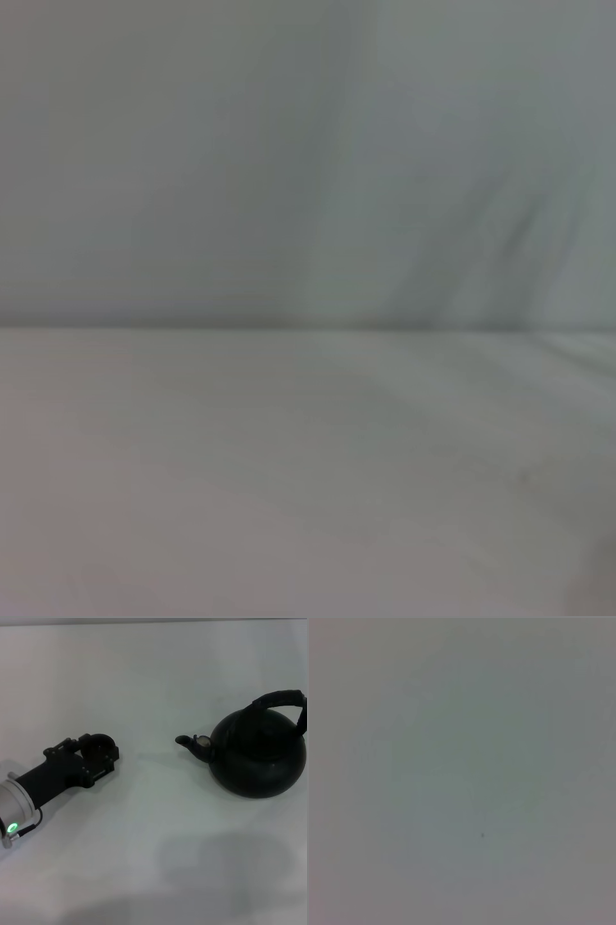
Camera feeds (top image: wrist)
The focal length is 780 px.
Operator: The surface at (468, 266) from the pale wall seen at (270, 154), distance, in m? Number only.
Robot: 0.257
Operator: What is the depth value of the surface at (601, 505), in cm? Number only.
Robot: 52.4
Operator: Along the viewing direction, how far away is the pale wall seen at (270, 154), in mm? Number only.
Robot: 592
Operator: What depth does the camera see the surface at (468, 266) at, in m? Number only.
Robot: 0.757
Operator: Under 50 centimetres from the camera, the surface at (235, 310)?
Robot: No.
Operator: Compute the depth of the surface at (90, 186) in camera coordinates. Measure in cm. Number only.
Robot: 52.7
